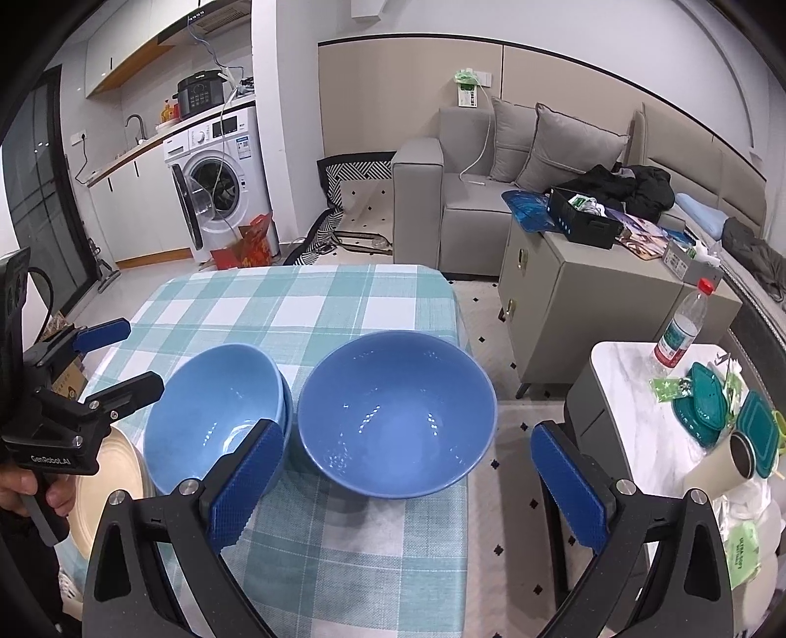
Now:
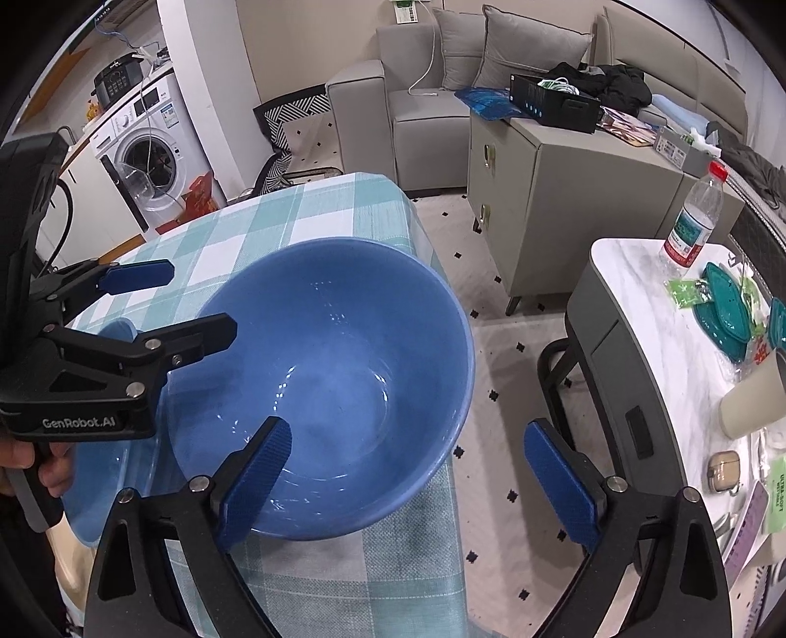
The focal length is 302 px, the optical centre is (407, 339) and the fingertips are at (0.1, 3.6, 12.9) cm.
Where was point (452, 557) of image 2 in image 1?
[464, 544]
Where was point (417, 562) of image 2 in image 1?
[440, 546]
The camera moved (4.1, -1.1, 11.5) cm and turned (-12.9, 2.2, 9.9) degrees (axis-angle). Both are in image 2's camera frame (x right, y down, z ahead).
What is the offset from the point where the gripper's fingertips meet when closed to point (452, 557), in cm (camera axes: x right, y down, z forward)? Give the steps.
Same point in image 1: (464, 544)
Lens distortion: significant, but it mostly cancels in the depth
With the camera's turn undone = (464, 544) rotated by (12.9, -2.2, -9.9) degrees = (471, 446)
Disparity in y = 446 − 557 = -111 px
Pixels from centre = 446 − 339 = 107 px
Depth = (focal length × move down − pixels from centre × move ahead) ÷ disparity = (302 × (-1.1) − 107 × 11.5) ÷ (-111) = (-332.2 − 1230.5) ÷ (-111) = -1562.7 ÷ (-111) = 14.1 cm
Right of the camera ≈ 2.6 cm
Down from the camera ≈ 12.8 cm
Offset = (right, down, depth) − fingertips = (2.6, 12.8, 14.1) − (0.1, 3.6, 12.9) = (2.5, 9.2, 1.2) cm
Between the fingers? no
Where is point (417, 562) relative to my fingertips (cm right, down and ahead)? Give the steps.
Same point in image 1: (440, 546)
Lens distortion: significant, but it mostly cancels in the depth
With the camera's turn undone = (440, 546) rotated by (12.9, -2.2, -9.9) degrees = (451, 451)
Disparity in y = 451 − 562 = -111 px
Pixels from centre = 451 − 339 = 112 px
Depth = (focal length × move down − pixels from centre × move ahead) ÷ disparity = (302 × (-1.1) − 112 × 11.5) ÷ (-111) = (-332.2 − 1288) ÷ (-111) = -1620.2 ÷ (-111) = 14.6 cm
Right of the camera ≈ 0.6 cm
Down from the camera ≈ 13.5 cm
Offset = (right, down, depth) − fingertips = (0.6, 13.5, 14.6) − (0.1, 3.6, 12.9) = (0.5, 9.9, 1.7) cm
Between the fingers? no
